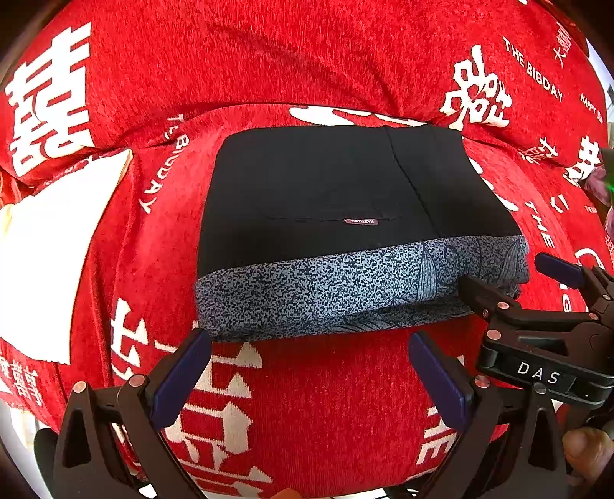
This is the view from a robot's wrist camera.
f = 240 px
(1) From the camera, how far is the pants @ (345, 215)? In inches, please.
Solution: Maybe 5.9 in.
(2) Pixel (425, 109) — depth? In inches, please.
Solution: 12.9 in.
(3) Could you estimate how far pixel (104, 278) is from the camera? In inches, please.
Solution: The camera is 7.9 in from pixel (104, 278).
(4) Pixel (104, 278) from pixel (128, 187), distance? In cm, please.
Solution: Just about 15.1 cm.
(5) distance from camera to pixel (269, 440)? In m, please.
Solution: Estimated at 0.140 m.
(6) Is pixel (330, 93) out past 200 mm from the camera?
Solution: Yes
